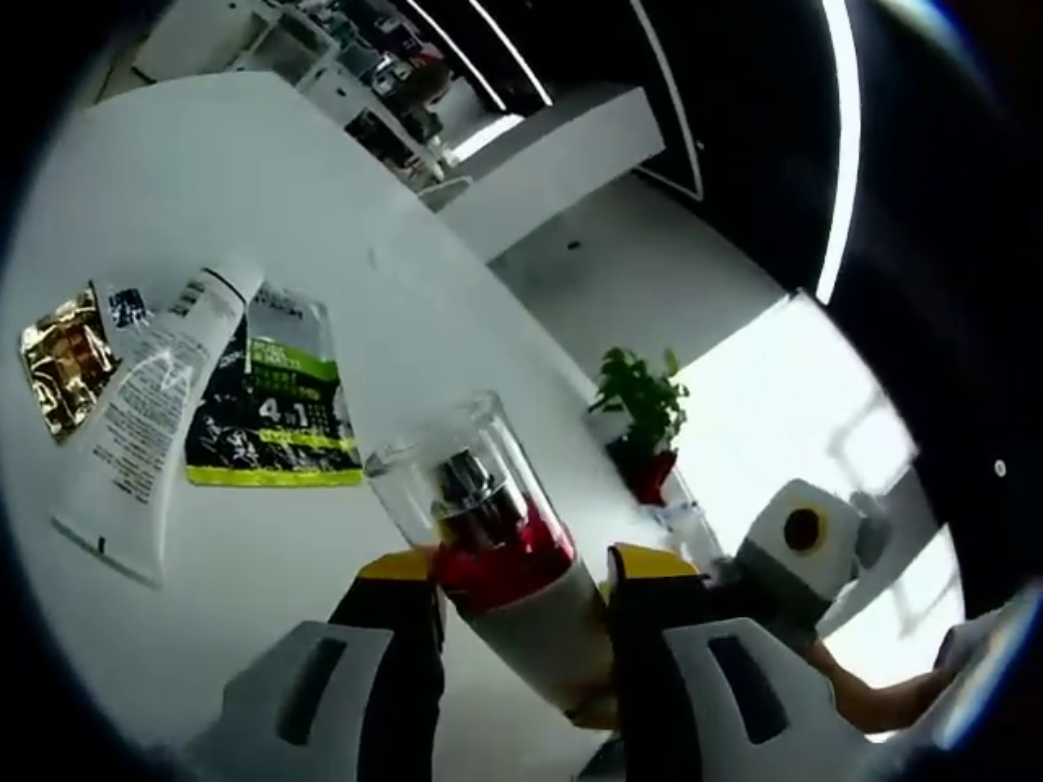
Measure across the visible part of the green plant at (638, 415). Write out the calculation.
Actual span ≈ 32.1 cm
Edge pixels: (637, 457), (641, 359)
Apparent span = √((641 − 637)² + (457 − 359)²) = 98 px
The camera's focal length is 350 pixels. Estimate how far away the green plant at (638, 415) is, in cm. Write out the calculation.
Depth = focal length × actual span / apparent span = 350 × 32.1 / 98 = 114.6 cm
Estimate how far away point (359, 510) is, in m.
0.184
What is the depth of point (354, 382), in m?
0.247
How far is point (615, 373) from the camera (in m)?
1.088
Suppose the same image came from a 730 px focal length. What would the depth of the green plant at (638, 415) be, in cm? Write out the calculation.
Depth = focal length × actual span / apparent span = 730 × 32.1 / 98 = 239.1 cm
